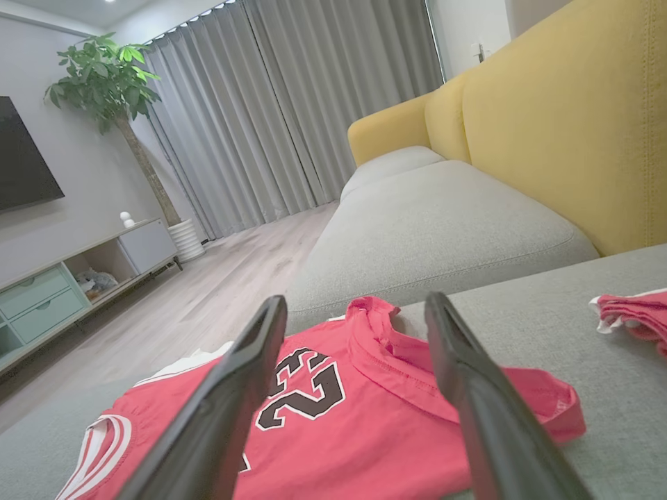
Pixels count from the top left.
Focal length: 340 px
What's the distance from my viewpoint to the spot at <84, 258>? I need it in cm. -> about 255.4 cm
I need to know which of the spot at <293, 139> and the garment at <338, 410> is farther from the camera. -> the spot at <293, 139>
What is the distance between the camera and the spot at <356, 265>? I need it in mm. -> about 639 mm
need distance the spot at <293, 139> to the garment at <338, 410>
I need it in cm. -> about 354.9 cm
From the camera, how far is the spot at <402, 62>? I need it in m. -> about 3.201 m
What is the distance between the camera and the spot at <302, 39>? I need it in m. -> about 3.272 m
